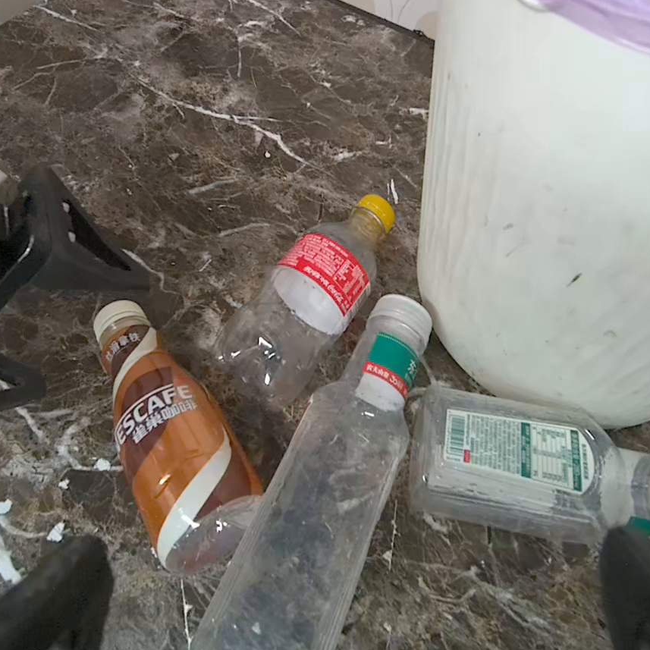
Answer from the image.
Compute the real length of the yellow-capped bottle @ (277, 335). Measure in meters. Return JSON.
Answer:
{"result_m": 0.158}
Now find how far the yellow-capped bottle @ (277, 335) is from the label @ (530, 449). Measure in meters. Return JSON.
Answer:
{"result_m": 0.149}
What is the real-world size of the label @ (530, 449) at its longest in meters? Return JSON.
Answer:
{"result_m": 0.077}
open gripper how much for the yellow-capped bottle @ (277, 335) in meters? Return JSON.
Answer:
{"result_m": 0.058}
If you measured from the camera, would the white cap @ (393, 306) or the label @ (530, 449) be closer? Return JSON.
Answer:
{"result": "label"}
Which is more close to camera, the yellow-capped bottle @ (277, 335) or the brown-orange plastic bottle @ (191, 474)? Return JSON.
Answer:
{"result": "brown-orange plastic bottle"}
